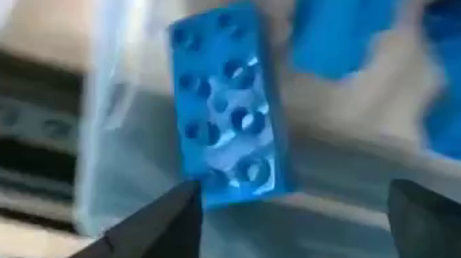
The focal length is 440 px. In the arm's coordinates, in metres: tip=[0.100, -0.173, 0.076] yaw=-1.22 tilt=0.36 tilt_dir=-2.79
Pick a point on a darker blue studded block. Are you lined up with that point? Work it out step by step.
Darker blue studded block: pixel (226, 101)
Spot straight below the gripper: (280, 35)
Gap right in the image ≈ -0.019 m
Gap up in the image ≈ -0.002 m
Image right, in the arm's axes = (cos(yaw), sin(yaw)) = (cos(-1.22), sin(-1.22)) = (0.344, -0.939)
Image up, in the arm's axes = (-sin(yaw), cos(yaw)) = (0.939, 0.344)
Move = gap right * image right + gap up * image up = -0.019 * (0.344, -0.939) + (-0.002) * (0.939, 0.344) = (-0.008, 0.017) m
Goal = tip + move = (0.100, -0.173) + (-0.008, 0.017) = (0.092, -0.156) m
Length of the move = sqrt((-0.008)^2 + 0.017^2) = 0.019 m
Lined up (within 0.02 m)? 0.019 < 0.02, so yes
